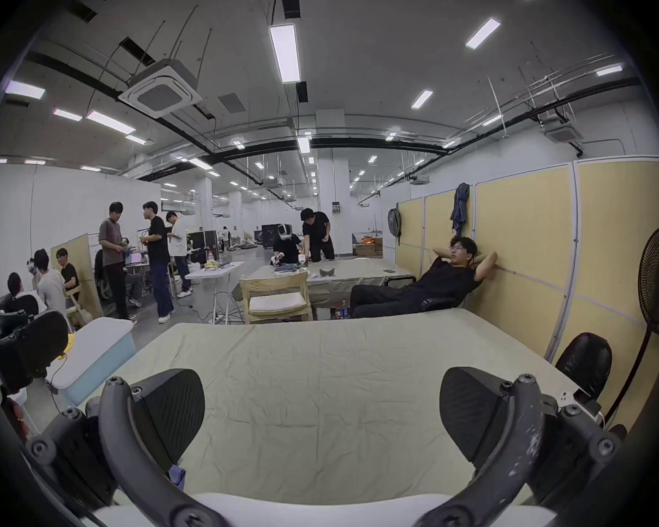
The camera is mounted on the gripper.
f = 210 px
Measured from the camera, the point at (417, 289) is 1.44 meters away.
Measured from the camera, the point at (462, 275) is 1.35 meters away.
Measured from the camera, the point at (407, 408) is 0.54 meters away.
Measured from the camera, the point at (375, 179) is 7.79 meters away.
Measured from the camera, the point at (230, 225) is 7.69 meters away.
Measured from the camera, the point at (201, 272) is 1.82 meters away.
